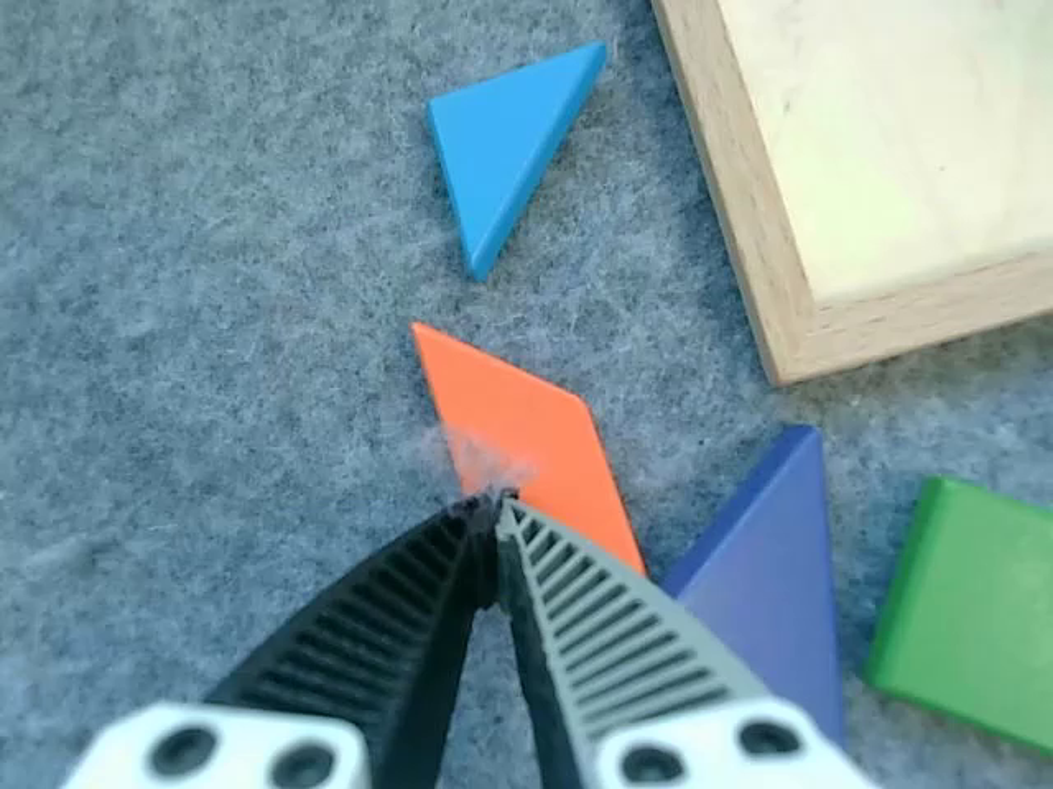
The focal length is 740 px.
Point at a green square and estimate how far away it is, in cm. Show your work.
Location: (963, 645)
Edge pixels: (956, 714), (1025, 505)
Size in pixels = √((1025 - 956)² + (714 - 505)²) = 220 px
Actual size ≈ 3.4 cm
Depth = focal length · actual size / size in pixels = 740 · 3.4 / 220 = 11.4 cm
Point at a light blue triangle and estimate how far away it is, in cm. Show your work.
Location: (499, 130)
Edge pixels: (432, 102), (547, 165)
Size in pixels = √((547 - 432)² + (165 - 102)²) = 131 px
Actual size ≈ 2.4 cm
Depth = focal length · actual size / size in pixels = 740 · 2.4 / 131 = 13.6 cm
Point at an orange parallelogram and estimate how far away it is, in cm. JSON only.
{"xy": [505, 415], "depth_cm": 12.8}
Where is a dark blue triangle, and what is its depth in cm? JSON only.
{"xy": [754, 579], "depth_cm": 11.6}
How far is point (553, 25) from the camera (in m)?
0.143
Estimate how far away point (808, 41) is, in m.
0.133
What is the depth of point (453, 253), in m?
0.142
